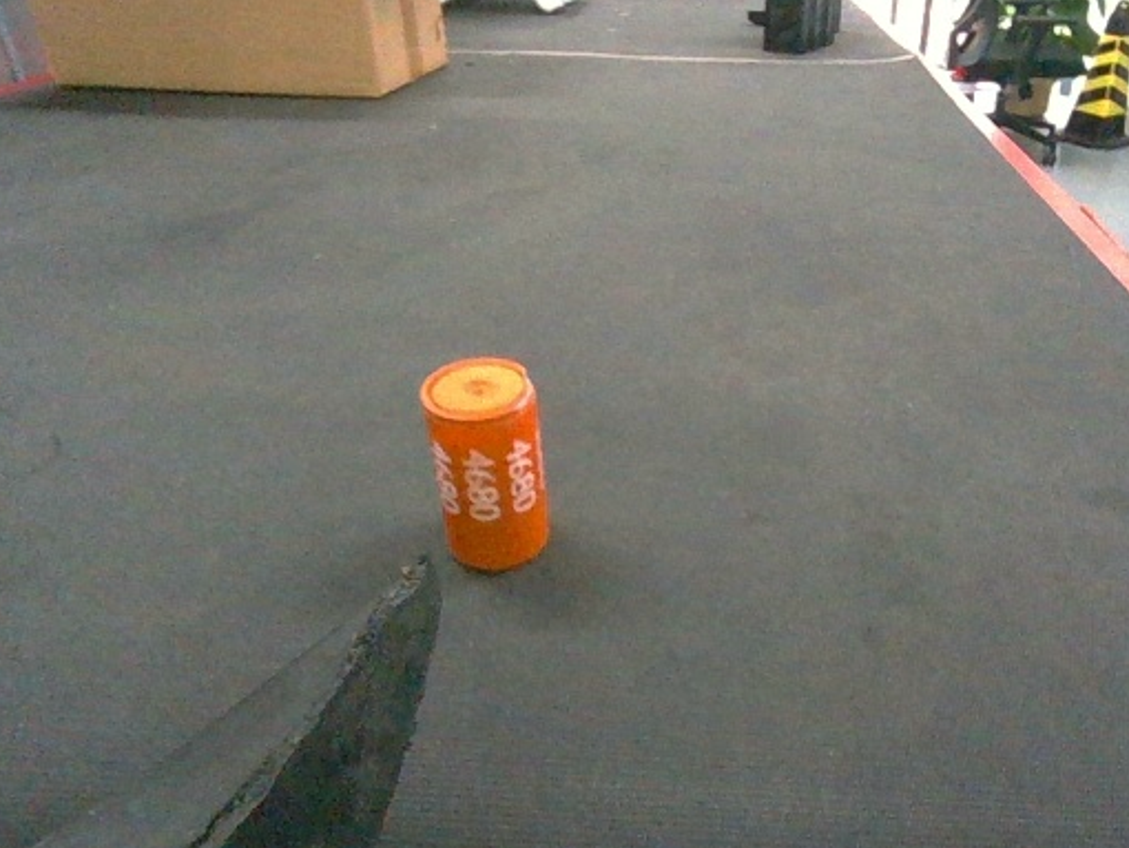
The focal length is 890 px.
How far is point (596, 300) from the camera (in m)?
0.633
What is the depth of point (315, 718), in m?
0.075
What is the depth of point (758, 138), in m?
1.024
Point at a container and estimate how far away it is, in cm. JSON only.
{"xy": [479, 401], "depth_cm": 35.1}
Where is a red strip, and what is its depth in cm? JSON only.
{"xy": [36, 80], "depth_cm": 124.4}
